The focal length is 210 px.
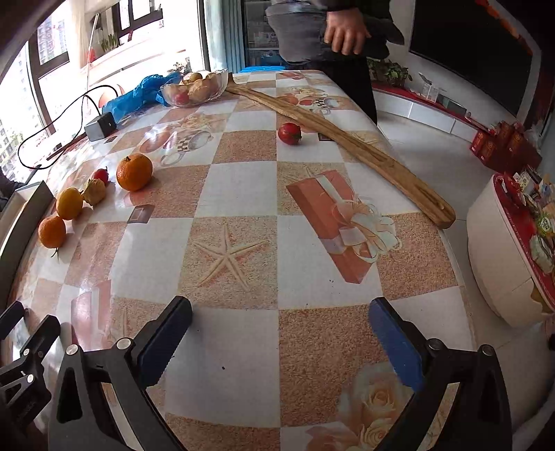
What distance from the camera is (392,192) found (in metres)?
0.16

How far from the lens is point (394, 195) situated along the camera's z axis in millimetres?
158

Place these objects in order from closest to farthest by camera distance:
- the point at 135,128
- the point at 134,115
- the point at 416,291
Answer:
the point at 416,291 < the point at 135,128 < the point at 134,115

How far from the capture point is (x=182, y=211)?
0.15m

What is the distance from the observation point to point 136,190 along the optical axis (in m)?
0.17

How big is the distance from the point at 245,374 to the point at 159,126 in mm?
324

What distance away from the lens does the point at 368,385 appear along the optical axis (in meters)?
0.08

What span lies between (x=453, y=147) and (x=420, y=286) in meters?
2.15

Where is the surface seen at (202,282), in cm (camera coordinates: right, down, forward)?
(-4.5, 2.7, 11.9)

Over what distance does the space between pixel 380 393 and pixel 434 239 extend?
11.5cm

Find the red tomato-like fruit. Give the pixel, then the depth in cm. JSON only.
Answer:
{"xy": [290, 133], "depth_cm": 19.0}

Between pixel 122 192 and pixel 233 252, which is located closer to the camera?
pixel 233 252

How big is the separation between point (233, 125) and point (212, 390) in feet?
0.86

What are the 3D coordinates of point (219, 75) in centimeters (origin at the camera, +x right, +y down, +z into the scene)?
(-9.5, -25.3, 25.7)

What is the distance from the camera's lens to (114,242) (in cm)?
13.4

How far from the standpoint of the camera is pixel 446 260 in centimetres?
12.0

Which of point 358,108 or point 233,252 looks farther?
point 358,108

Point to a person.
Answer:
(332,31)

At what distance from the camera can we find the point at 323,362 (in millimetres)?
94
